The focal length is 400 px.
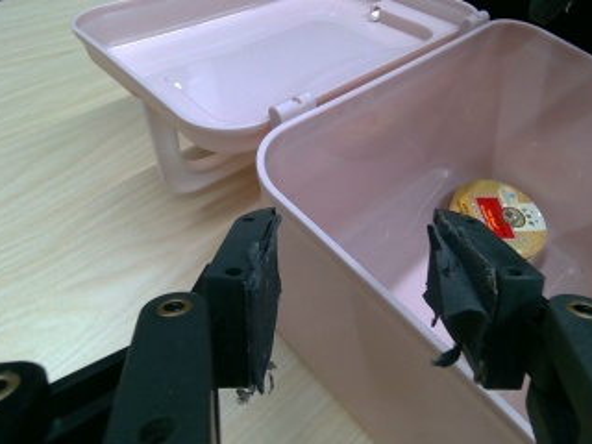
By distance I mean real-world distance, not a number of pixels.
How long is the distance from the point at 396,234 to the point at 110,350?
19.8 cm

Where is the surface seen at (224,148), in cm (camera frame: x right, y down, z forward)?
(-3.0, -3.2, 17.6)

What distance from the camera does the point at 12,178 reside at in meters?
0.29

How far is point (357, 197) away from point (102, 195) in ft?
0.59

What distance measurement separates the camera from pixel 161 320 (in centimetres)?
7.0

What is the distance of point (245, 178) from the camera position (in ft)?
1.02

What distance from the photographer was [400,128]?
238 millimetres

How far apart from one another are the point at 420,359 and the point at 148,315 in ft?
0.29

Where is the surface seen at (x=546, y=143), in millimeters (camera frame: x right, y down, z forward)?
(171, -54, 263)

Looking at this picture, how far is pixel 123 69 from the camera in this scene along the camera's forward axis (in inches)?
7.98

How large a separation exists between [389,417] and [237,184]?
7.71 inches

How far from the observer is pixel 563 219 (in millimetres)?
278

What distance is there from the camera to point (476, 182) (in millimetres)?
293

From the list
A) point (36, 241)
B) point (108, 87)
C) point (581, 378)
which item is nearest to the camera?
point (581, 378)

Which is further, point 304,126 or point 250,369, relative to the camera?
point 304,126

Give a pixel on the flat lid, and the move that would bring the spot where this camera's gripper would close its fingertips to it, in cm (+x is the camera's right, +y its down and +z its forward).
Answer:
[235, 63], offset (-5.4, -10.6, 13.9)

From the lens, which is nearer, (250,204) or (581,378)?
(581,378)

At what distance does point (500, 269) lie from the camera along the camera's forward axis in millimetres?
73
